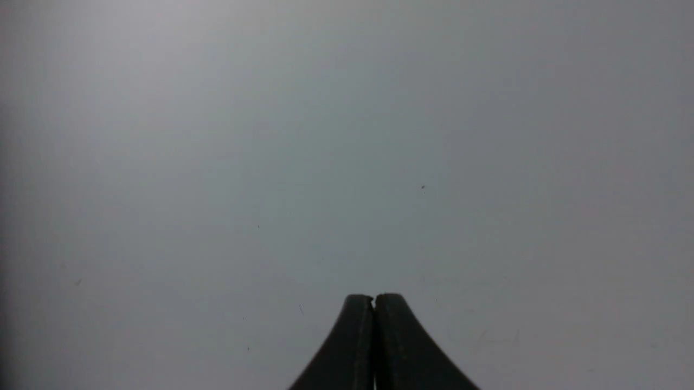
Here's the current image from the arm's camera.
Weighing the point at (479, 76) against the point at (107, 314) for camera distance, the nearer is the point at (479, 76).
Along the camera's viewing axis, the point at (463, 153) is 23 inches out.
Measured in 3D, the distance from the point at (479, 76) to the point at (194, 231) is 17 inches.
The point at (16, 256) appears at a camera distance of 32 inches.
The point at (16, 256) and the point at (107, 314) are 8 inches apart.
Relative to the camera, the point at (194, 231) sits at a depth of 28 inches.
